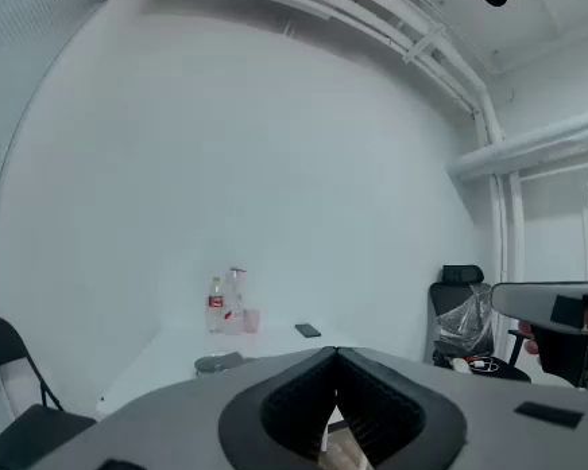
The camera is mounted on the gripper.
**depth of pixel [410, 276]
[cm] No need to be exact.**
128 centimetres

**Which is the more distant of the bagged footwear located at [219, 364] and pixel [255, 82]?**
pixel [255, 82]

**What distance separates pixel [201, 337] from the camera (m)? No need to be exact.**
0.79 metres

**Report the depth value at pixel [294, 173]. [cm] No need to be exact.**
110 centimetres

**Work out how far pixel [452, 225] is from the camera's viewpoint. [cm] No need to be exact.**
151 centimetres

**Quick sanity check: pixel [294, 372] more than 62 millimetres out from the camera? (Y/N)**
Y

